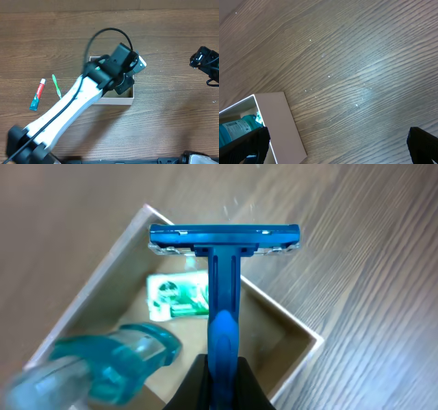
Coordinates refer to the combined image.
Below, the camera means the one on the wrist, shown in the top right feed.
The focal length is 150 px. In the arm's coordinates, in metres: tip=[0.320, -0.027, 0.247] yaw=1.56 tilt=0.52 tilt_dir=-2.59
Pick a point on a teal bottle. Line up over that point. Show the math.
Teal bottle: at (228, 130)
Spot straight below the gripper: (369, 97)
Offset right in the image ~ -0.327 m
Offset up in the image ~ -0.083 m
Image right, in the arm's axes = (cos(yaw), sin(yaw)) = (cos(1.56), sin(1.56)) = (0.011, 1.000)
Image up, in the arm's axes = (-sin(yaw), cos(yaw)) = (-1.000, 0.011)
Move = offset right * image right + offset up * image up = -0.327 * (0.011, 1.000) + (-0.083) * (-1.000, 0.011) = (0.079, -0.328) m
New position = tip + move = (0.320, -0.027) + (0.079, -0.328) = (0.399, -0.355) m
Length of the move = sqrt(0.079**2 + (-0.328)**2) = 0.337 m
Lined up to begin with (within 0.02 m)? 0.337 >= 0.02, so no
